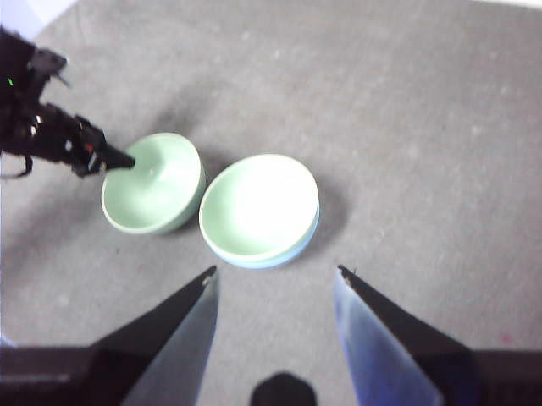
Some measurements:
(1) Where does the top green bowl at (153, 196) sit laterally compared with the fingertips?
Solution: 16.6 centimeters to the left
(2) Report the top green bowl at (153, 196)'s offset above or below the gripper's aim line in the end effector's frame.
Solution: 10.7 centimeters down
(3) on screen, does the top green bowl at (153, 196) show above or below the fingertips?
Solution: above
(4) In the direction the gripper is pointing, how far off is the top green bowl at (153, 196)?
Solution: 36.7 centimeters
